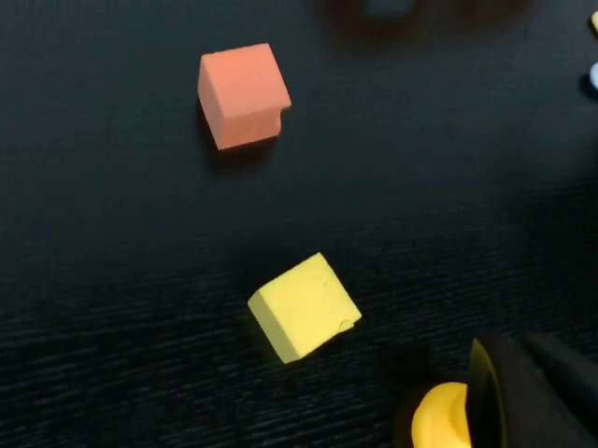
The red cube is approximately 49 mm in width.
